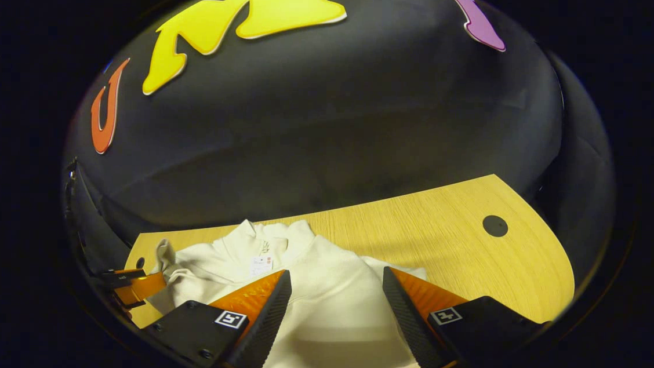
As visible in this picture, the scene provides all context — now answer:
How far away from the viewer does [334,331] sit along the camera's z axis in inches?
5.69

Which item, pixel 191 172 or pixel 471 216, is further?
pixel 191 172

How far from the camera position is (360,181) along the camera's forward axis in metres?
0.33

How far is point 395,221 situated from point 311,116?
0.759 feet

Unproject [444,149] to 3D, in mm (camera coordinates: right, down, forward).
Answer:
(219, -76, 294)

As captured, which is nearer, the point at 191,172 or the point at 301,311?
the point at 301,311

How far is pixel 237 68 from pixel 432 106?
308 mm

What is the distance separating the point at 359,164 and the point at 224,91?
0.26 metres

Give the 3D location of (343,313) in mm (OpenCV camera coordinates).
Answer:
(17, 170, 165)

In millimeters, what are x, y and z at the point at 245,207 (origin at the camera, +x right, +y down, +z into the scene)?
(-162, 52, 340)

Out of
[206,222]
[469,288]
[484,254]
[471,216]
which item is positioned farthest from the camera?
[206,222]

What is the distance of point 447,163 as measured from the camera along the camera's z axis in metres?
0.31

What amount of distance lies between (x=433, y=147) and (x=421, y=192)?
106 mm

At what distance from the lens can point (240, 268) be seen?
24.1cm

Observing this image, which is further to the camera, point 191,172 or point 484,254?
point 191,172

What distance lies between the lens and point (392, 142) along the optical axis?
28.3cm

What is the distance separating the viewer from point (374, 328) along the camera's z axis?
0.14 metres

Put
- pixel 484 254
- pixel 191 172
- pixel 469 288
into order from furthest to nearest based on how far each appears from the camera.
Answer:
pixel 191 172
pixel 484 254
pixel 469 288

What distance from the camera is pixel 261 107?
9.25 inches

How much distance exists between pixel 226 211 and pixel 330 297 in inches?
11.04

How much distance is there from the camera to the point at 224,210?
0.34 meters

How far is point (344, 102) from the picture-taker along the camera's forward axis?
24.1 cm

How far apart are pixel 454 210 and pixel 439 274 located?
0.15 metres
